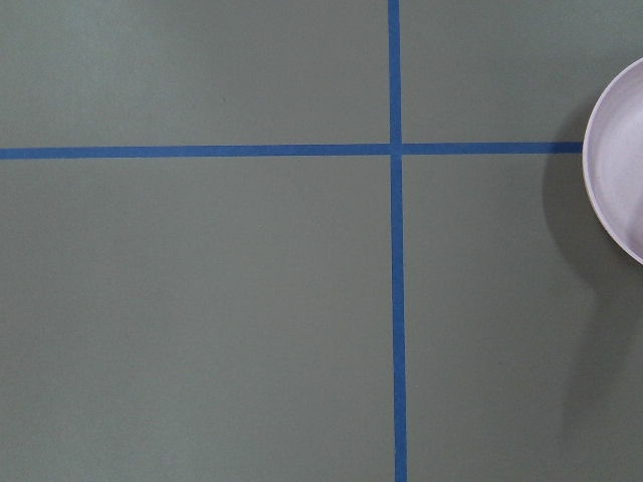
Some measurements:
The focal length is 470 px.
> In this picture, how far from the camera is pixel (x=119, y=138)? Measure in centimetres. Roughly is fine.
42
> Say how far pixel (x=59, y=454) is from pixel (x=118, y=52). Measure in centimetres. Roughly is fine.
36
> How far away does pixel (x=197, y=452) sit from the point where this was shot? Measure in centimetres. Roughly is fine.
40
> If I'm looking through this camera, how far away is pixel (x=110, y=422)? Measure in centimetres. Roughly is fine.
40
